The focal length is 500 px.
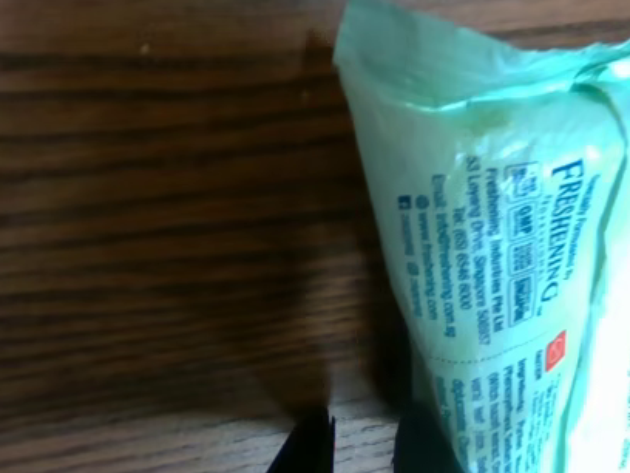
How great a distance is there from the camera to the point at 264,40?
2.96 inches

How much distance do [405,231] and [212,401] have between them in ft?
0.163

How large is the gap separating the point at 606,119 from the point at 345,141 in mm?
41

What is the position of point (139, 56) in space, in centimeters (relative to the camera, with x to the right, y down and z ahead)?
(-2.5, -2.6, 7.4)

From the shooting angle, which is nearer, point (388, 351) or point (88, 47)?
point (88, 47)

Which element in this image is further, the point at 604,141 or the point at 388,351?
the point at 388,351

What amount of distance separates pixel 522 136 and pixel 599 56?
23 millimetres

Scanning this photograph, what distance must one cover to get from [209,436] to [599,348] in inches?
3.06

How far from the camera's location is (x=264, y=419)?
9.6 cm

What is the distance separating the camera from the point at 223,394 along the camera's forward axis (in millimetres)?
94

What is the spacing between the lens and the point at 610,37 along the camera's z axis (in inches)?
3.12

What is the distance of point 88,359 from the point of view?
8.9 centimetres

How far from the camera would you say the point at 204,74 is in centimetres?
7.6

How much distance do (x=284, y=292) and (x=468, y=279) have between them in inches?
1.25

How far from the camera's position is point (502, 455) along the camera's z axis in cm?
9.1

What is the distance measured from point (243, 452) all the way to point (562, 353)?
2.52 inches

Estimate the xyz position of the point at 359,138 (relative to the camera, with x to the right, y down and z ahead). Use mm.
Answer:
(7, -14, 74)

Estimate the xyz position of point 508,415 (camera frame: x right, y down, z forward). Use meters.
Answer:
(0.035, 0.032, 0.087)

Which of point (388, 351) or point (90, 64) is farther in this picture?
point (388, 351)

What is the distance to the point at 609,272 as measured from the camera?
0.284ft

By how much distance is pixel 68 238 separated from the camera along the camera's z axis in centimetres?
8.2
